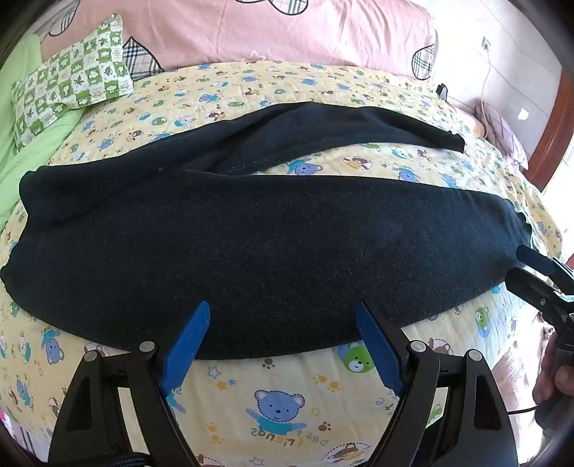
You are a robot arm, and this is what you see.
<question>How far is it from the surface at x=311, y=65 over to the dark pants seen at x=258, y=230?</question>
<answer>approximately 51.4cm</answer>
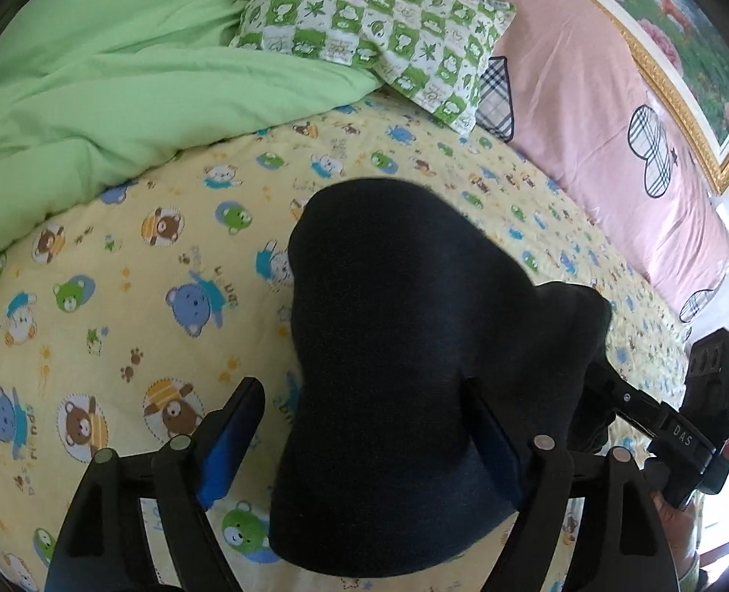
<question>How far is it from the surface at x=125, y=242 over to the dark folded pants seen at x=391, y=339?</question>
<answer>approximately 16.2cm</answer>
